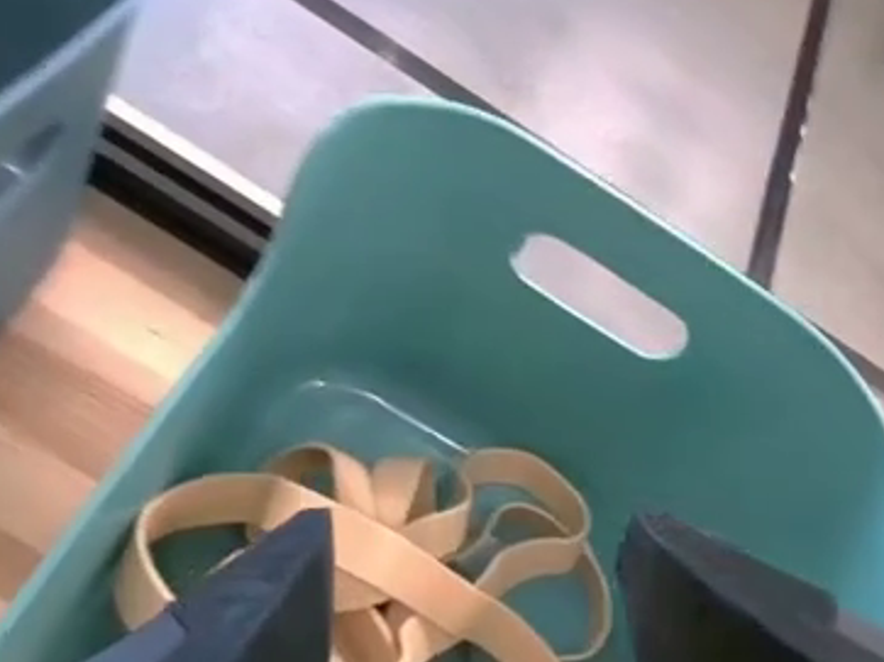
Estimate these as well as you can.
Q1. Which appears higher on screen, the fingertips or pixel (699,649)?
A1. The fingertips

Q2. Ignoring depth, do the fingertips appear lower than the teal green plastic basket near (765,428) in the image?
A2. Yes

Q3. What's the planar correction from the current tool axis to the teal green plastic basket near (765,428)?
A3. Right 0.097 m, then down 0.036 m

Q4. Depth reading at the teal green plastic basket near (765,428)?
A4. About 0.242 m

